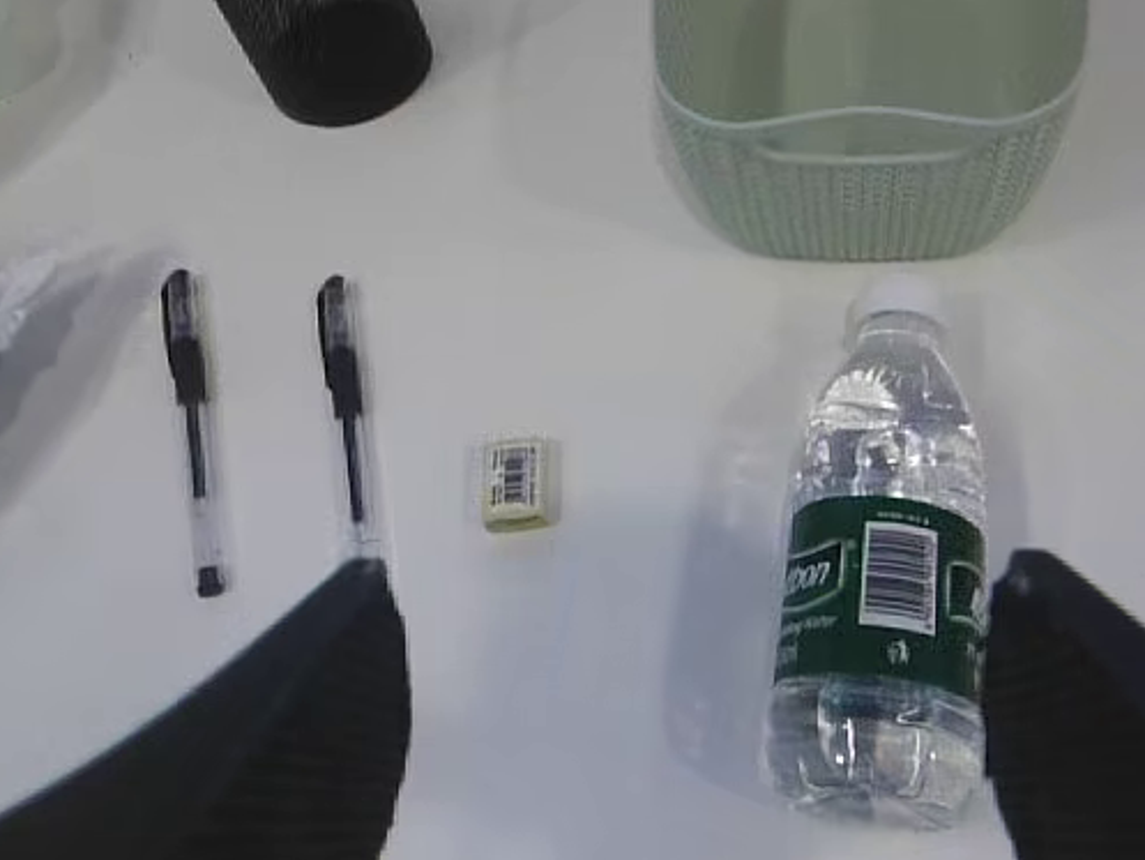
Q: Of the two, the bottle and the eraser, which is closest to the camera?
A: When the bottle and the eraser are compared by distance to the camera, the closer is the bottle.
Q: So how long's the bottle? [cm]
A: In the real world, the longest dimension of the bottle is about 17 centimetres.
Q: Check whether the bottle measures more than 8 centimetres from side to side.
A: No
